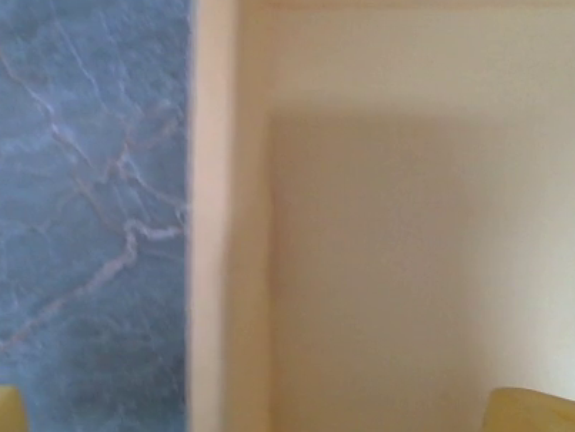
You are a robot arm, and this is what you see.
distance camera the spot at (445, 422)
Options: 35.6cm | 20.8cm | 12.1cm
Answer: 12.1cm
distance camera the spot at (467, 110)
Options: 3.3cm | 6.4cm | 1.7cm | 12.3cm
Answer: 12.3cm
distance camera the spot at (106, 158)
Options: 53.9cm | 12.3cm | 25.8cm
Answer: 12.3cm
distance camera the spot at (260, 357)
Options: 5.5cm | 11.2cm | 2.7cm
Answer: 11.2cm
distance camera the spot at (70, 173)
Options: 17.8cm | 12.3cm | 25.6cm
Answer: 12.3cm
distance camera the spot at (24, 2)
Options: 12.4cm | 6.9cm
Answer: 12.4cm
